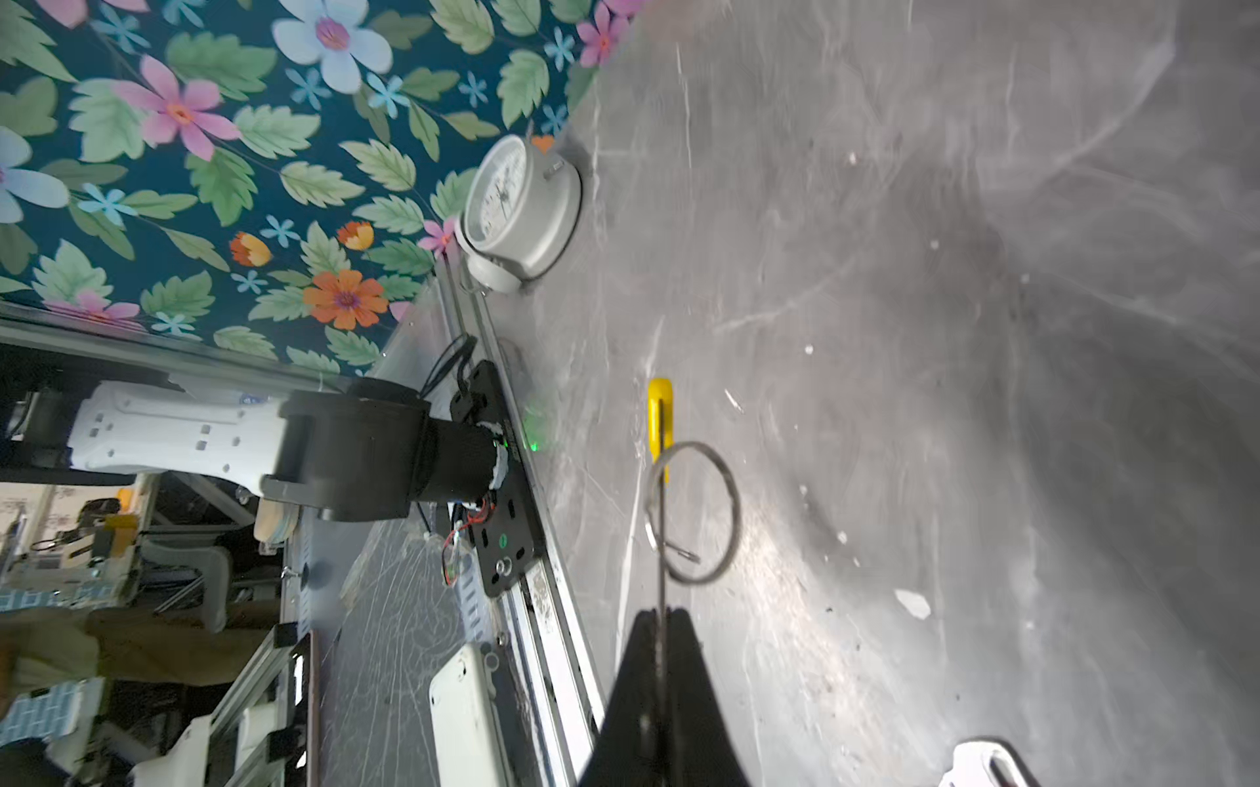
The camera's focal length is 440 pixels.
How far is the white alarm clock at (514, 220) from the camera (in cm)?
37.3
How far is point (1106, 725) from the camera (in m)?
0.148
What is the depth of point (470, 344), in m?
0.440
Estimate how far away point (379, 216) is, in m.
0.521
